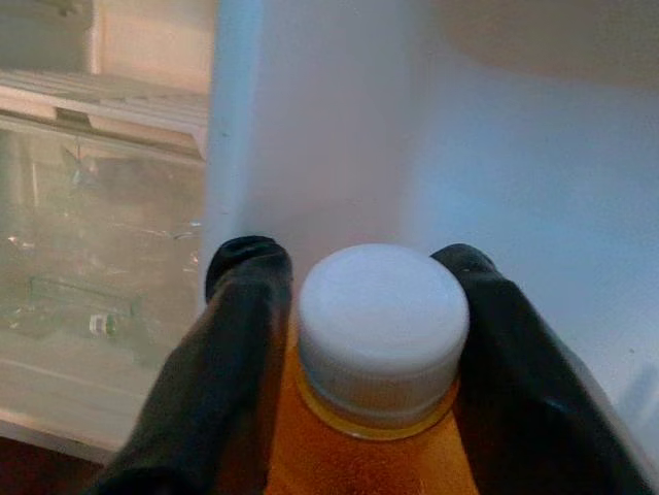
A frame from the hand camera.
pixel [309, 364] z distance from camera: 6.7 cm
pixel [261, 29] camera range: 8.5 cm
pixel [234, 113] depth (from camera): 8.6 cm
pixel [442, 433] depth: 7.0 cm
pixel [442, 433] distance from pixel [370, 401]: 1.6 cm
distance between pixel [309, 364] and pixel [159, 168]: 30.7 cm
3D dist pixel [401, 378] to pixel [234, 113]: 6.1 cm
